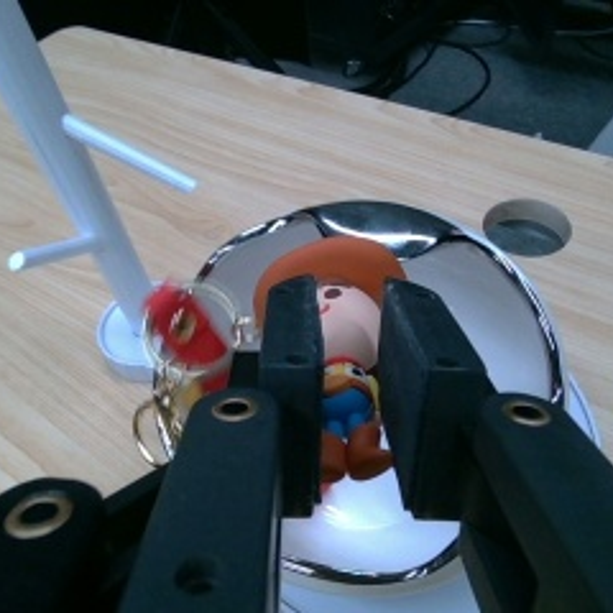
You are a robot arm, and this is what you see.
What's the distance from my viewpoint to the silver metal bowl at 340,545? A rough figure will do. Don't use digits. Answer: one hundred sixty-five millimetres
